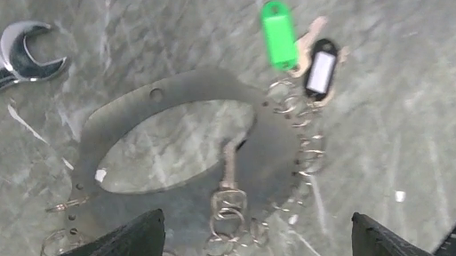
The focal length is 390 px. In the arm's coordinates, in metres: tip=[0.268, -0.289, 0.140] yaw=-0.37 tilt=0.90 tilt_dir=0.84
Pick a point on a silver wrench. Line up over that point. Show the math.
Silver wrench: at (11, 68)
Going straight down, the gripper lands at: (188, 188)
Gap right in the picture ~ -0.101 m
Gap up in the picture ~ 0.072 m
Picture right, in the arm's axes = (cos(yaw), sin(yaw)) = (cos(-0.37), sin(-0.37)) = (0.932, -0.362)
Picture up, in the arm's axes = (-sin(yaw), cos(yaw)) = (0.362, 0.932)
Move = gap right * picture right + gap up * picture up = -0.101 * (0.932, -0.362) + 0.072 * (0.362, 0.932) = (-0.068, 0.104) m
Target = tip + move = (0.268, -0.289) + (-0.068, 0.104) = (0.200, -0.185) m
Distance to move = sqrt((-0.068)**2 + 0.104**2) = 0.124 m
Lined up before moving (within 0.02 m)? 0.124 >= 0.02, so no
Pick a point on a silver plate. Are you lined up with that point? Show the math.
Silver plate: at (267, 152)
Going straight down, the gripper lands at: (188, 188)
Gap right in the picture ~ 0.057 m
Gap up in the picture ~ 0.025 m
Picture right, in the arm's axes = (cos(yaw), sin(yaw)) = (cos(-0.37), sin(-0.37)) = (0.932, -0.362)
Picture up, in the arm's axes = (-sin(yaw), cos(yaw)) = (0.362, 0.932)
Move = gap right * picture right + gap up * picture up = 0.057 * (0.932, -0.362) + 0.025 * (0.362, 0.932) = (0.062, 0.003) m
Target = tip + move = (0.268, -0.289) + (0.062, 0.003) = (0.330, -0.286) m
Distance to move = sqrt(0.062**2 + 0.003**2) = 0.062 m
Lined up (within 0.02 m)? 0.062 >= 0.02, so no
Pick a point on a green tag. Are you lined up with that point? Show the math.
Green tag: at (277, 25)
Going straight down, the gripper lands at: (188, 188)
Gap right in the picture ~ 0.062 m
Gap up in the picture ~ 0.116 m
Picture right, in the arm's axes = (cos(yaw), sin(yaw)) = (cos(-0.37), sin(-0.37)) = (0.932, -0.362)
Picture up, in the arm's axes = (-sin(yaw), cos(yaw)) = (0.362, 0.932)
Move = gap right * picture right + gap up * picture up = 0.062 * (0.932, -0.362) + 0.116 * (0.362, 0.932) = (0.100, 0.086) m
Target = tip + move = (0.268, -0.289) + (0.100, 0.086) = (0.368, -0.203) m
Distance to move = sqrt(0.100**2 + 0.086**2) = 0.132 m
Lined up (within 0.02 m)? 0.132 >= 0.02, so no
